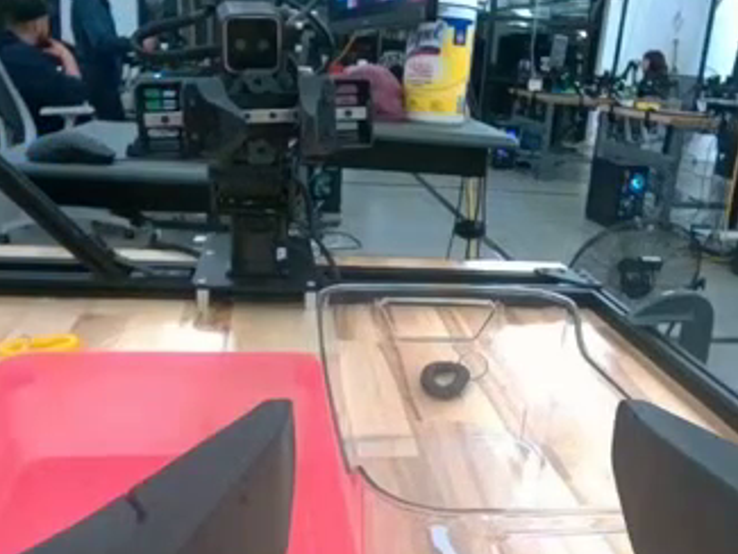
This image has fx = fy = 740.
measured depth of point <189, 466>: 80mm
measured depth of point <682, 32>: 5061mm
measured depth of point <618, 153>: 4856mm
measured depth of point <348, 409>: 535mm
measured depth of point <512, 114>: 5504mm
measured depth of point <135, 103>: 563mm
